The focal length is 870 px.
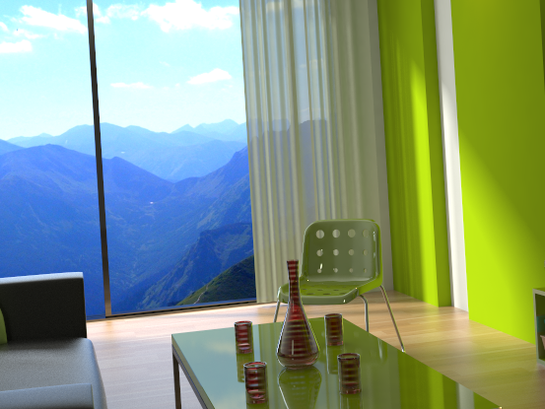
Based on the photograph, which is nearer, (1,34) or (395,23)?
(395,23)

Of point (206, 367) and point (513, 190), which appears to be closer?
point (206, 367)

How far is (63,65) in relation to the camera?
1238cm

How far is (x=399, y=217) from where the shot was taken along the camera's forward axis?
6767 mm

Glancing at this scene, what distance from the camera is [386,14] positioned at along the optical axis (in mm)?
6699

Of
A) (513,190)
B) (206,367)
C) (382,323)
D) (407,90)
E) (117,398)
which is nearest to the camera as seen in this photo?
(206,367)

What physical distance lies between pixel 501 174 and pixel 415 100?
4.48ft

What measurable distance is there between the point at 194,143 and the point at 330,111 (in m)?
6.27

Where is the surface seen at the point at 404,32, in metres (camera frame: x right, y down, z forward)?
(0.98, -1.28, 6.37)

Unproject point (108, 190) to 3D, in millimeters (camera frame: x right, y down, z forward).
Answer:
(-2328, -203, 12613)

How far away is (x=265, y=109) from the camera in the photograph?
6.59 m

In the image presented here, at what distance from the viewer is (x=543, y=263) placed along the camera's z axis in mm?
4680

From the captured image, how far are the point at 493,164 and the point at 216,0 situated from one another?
826 centimetres

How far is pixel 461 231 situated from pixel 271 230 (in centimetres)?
150

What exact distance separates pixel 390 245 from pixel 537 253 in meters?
2.33

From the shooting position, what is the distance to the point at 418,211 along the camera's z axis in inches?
251

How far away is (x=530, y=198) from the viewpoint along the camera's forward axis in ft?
15.6

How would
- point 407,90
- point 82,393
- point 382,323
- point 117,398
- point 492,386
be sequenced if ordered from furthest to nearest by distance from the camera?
point 407,90 → point 382,323 → point 117,398 → point 492,386 → point 82,393

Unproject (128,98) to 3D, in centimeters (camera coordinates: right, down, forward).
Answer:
(-206, -153, 1261)

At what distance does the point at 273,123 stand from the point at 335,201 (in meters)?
0.77

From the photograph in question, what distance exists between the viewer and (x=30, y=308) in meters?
4.16

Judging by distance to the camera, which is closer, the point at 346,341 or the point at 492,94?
the point at 346,341

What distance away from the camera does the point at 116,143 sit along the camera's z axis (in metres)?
12.6
